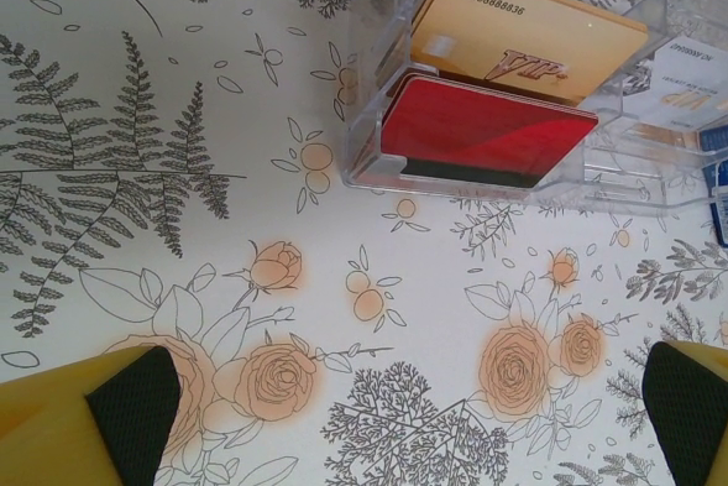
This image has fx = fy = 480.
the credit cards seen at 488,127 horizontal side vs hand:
right
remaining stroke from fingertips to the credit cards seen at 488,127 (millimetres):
101
